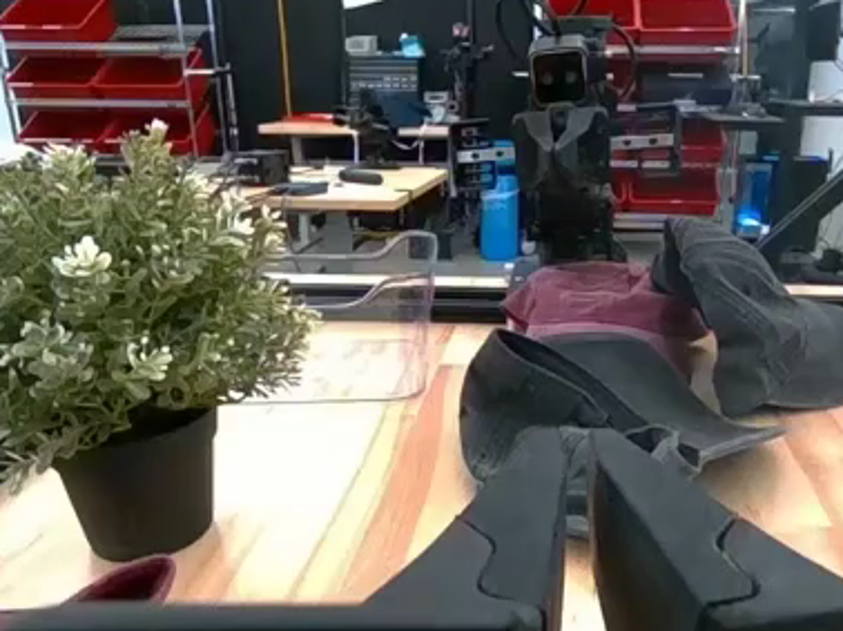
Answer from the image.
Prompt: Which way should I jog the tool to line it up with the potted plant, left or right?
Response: Going by the photo, left.

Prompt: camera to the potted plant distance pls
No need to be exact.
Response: Close to 31 cm.

